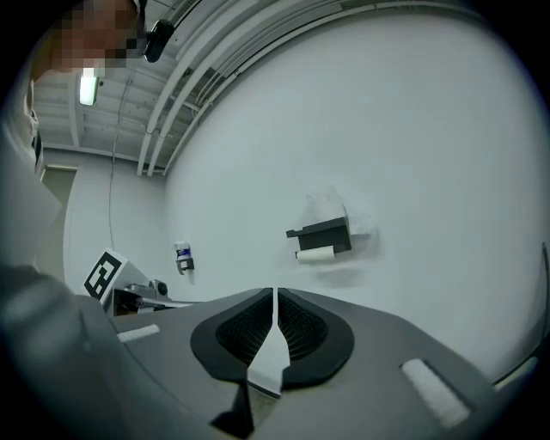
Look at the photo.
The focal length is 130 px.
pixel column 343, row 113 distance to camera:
14.3 inches
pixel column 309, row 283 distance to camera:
16.8 inches
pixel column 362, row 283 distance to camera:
13.0 inches
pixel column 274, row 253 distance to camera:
20.3 inches
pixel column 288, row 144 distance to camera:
19.5 inches
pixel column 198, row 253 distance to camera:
35.6 inches
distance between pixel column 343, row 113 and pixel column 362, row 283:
22.9 inches
